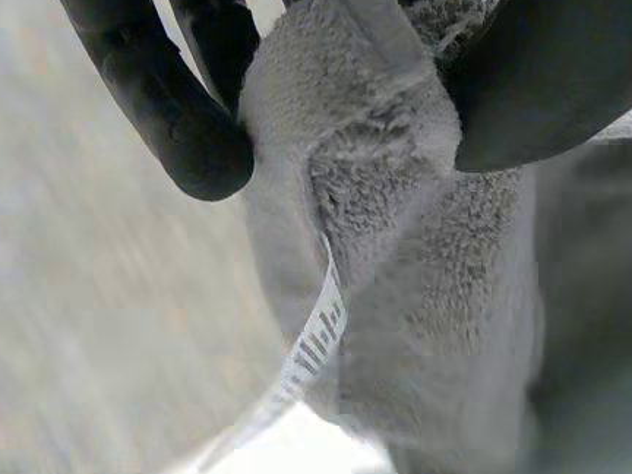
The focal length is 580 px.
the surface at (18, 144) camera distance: 598 mm.
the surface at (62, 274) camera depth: 614 mm.
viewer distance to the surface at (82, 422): 628 mm.
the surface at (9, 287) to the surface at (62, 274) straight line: 50 mm.
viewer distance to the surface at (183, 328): 634 mm.
